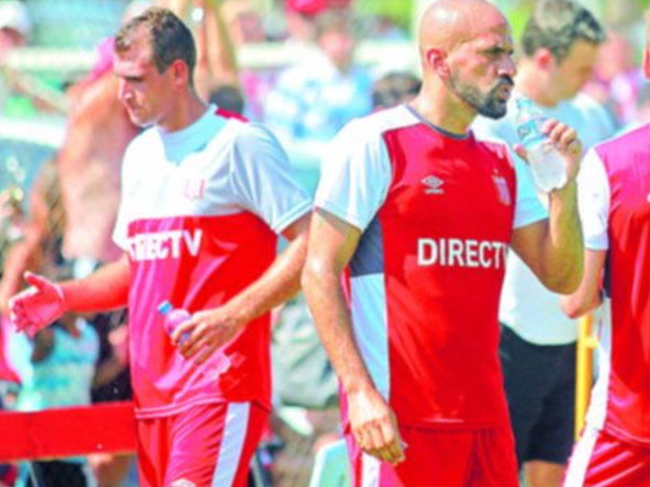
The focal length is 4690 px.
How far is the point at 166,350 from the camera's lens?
13.8 m

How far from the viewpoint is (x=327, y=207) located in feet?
39.5

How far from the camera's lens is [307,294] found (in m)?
12.0

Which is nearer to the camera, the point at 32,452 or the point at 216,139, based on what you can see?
the point at 216,139

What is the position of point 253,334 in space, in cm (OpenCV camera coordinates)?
(-21, 27, 1385)

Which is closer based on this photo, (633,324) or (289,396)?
(633,324)

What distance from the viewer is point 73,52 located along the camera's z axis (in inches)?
1418

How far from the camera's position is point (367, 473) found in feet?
39.6

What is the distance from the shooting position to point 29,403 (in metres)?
20.4

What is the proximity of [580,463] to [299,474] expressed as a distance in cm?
859

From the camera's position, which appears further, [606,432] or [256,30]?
[256,30]

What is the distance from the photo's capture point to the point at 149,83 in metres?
14.0

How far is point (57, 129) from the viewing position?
2485 cm

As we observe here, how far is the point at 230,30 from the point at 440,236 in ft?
33.0

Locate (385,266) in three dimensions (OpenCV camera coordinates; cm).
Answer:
(16, 6, 1215)

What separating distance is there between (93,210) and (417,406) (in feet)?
29.6

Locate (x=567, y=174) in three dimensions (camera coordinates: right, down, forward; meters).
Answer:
(0.62, -0.17, 11.92)

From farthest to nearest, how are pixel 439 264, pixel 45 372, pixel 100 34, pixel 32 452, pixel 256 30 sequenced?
1. pixel 256 30
2. pixel 100 34
3. pixel 45 372
4. pixel 32 452
5. pixel 439 264

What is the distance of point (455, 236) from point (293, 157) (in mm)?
11402

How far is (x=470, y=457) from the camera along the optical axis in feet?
40.1

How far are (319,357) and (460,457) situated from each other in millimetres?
8970

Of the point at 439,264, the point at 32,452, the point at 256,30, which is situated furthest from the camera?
the point at 256,30

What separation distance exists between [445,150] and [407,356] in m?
0.57
